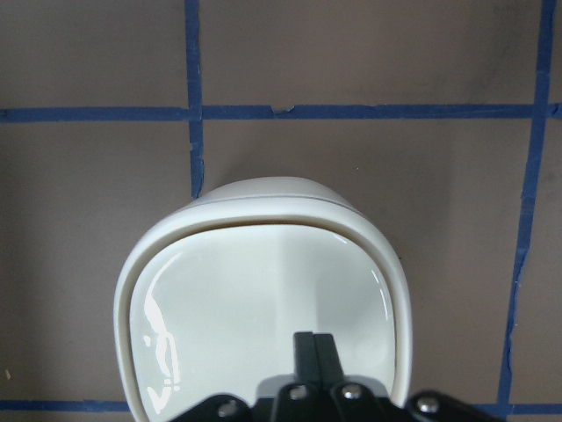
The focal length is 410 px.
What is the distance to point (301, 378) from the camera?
0.12 metres

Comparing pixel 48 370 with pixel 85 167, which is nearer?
pixel 85 167

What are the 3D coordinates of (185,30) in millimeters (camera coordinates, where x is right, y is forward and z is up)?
(-69, 278, 122)

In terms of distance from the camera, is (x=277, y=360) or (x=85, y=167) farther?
(x=85, y=167)

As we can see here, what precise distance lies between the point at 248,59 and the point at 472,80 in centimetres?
15.8

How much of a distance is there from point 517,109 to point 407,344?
0.20 m

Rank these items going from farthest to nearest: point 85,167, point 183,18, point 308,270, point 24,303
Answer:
point 24,303 > point 85,167 > point 183,18 > point 308,270

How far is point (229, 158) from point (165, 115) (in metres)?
0.05

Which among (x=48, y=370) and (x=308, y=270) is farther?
(x=48, y=370)

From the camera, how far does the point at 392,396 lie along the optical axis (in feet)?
0.60

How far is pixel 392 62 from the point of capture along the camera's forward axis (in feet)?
0.93

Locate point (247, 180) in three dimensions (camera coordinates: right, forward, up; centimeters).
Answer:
(-2.8, 29.3, 2.0)

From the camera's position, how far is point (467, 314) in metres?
0.32

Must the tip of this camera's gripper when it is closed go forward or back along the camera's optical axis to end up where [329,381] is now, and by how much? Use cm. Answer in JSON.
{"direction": "back", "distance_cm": 3.8}

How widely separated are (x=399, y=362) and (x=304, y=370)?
7.1cm

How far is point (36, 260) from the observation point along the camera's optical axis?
1.025 ft

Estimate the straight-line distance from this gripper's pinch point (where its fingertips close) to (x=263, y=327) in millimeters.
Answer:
28

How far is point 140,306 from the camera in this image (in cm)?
17.5

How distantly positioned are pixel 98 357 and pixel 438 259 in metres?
0.28

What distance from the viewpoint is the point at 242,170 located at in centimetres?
29.9

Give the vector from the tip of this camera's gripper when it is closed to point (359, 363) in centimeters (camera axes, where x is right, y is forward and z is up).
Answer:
(2.2, 1.9, -0.8)

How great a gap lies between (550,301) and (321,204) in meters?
0.26

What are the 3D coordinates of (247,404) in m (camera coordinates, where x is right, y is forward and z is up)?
(-0.010, 0.108, -0.052)

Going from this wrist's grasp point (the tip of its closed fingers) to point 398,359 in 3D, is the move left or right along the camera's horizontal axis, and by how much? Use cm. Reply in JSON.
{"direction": "right", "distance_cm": 3.9}

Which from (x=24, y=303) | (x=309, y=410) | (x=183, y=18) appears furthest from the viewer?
(x=24, y=303)

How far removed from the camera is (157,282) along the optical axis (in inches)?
6.76

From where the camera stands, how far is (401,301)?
175mm
